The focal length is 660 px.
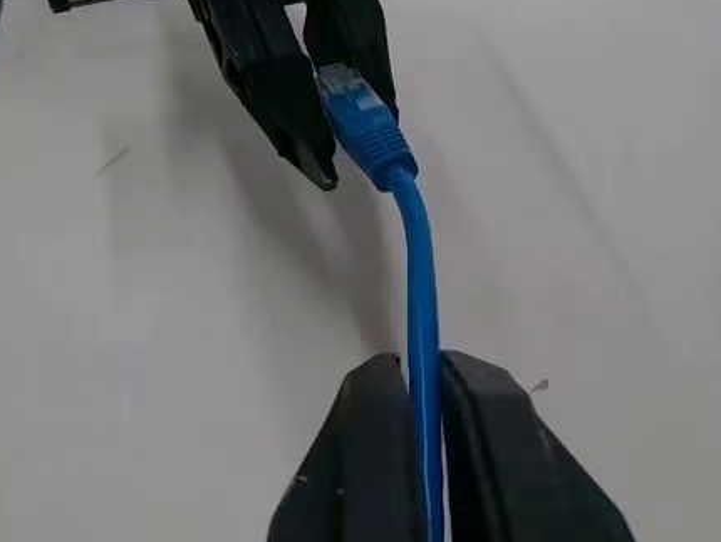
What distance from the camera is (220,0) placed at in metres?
0.165

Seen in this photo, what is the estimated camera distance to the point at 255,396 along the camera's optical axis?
176 millimetres

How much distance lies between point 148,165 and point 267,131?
0.064 m

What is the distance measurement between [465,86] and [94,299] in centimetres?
17.0

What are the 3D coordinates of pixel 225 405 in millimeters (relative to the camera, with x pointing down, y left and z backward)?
(36, 36, -173)

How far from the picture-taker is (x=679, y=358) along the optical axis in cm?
21.0

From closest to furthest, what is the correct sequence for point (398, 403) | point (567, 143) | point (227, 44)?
point (398, 403) < point (227, 44) < point (567, 143)

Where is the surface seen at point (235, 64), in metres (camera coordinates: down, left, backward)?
(-0.049, 0.030, -0.161)

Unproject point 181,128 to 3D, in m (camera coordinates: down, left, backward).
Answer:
(-0.049, 0.062, -0.230)

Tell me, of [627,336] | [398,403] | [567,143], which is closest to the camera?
[398,403]

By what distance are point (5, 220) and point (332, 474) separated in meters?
0.167

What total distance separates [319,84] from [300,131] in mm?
17

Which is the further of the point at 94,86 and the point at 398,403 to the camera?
the point at 94,86

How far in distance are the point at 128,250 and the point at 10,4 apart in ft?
0.429

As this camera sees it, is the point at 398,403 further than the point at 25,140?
No

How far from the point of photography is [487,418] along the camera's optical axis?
0.074 metres

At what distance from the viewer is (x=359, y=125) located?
15.7 centimetres

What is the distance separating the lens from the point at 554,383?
195mm

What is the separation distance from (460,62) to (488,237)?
96 millimetres

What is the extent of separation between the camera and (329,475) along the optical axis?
2.73 inches

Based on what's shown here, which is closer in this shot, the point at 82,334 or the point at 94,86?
the point at 82,334

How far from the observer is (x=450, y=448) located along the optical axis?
81mm

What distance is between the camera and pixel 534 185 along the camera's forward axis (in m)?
0.247
